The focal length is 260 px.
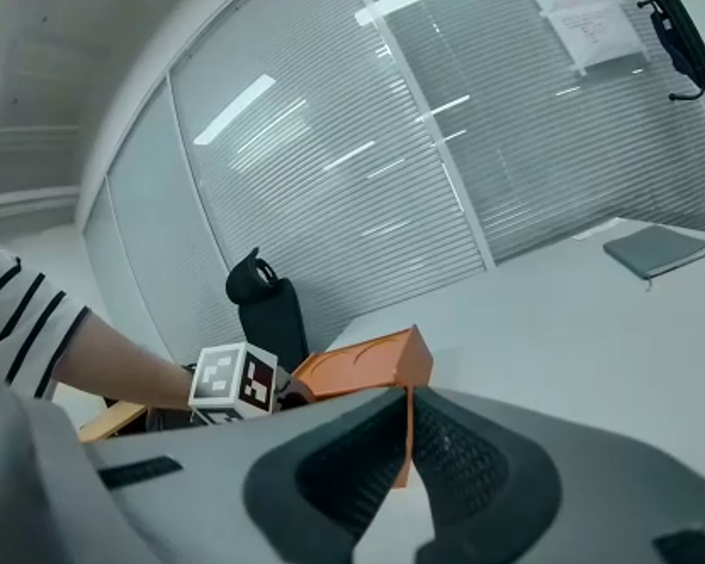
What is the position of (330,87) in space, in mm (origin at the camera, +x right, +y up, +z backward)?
(-110, 702, -802)

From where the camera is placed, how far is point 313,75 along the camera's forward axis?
2.662 feet

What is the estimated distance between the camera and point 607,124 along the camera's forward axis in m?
0.474

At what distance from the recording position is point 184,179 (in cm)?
121.2

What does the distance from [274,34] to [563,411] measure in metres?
1.449

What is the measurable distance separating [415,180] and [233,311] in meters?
1.078

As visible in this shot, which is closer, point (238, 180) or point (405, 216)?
point (405, 216)

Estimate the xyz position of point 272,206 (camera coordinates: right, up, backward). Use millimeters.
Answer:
(-335, 304, -1037)

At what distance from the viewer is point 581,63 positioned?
0.438 m

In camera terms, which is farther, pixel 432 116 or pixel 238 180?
pixel 238 180

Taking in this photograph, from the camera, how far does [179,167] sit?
1.211 m

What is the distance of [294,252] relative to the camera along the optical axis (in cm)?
105.7

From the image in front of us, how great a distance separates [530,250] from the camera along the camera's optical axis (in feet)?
2.329

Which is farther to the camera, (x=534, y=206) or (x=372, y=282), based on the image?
(x=372, y=282)

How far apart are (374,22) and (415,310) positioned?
1.029m

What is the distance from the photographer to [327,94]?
0.814 meters

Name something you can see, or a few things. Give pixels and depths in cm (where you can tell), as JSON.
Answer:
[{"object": "white table", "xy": [678, 345]}, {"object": "black office chair", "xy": [264, 301], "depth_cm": 95.9}, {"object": "coat stand", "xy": [692, 41]}]

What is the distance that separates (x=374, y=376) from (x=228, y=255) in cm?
109.0
